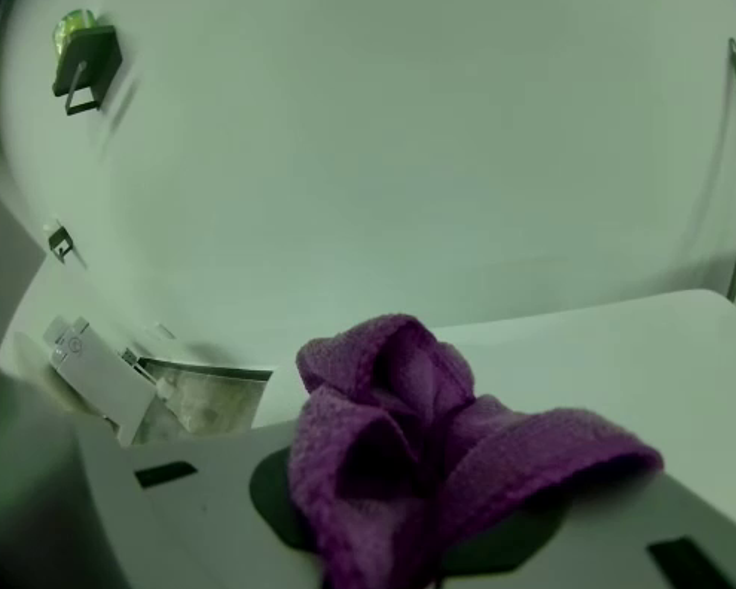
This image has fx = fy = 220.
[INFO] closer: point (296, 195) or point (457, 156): point (457, 156)
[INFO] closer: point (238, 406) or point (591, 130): point (591, 130)
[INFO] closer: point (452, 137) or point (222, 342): point (452, 137)
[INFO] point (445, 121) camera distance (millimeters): 218
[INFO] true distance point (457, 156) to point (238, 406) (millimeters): 1128
